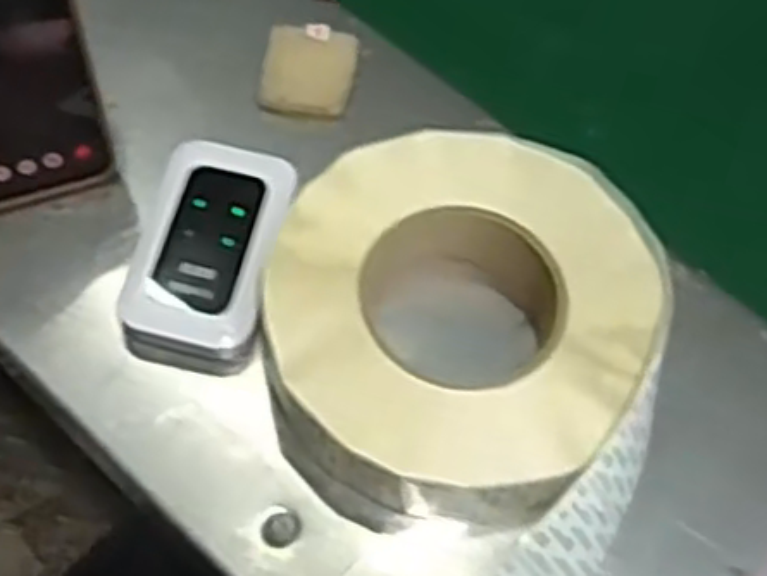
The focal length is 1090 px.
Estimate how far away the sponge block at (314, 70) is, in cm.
52.4
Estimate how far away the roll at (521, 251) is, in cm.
44.5
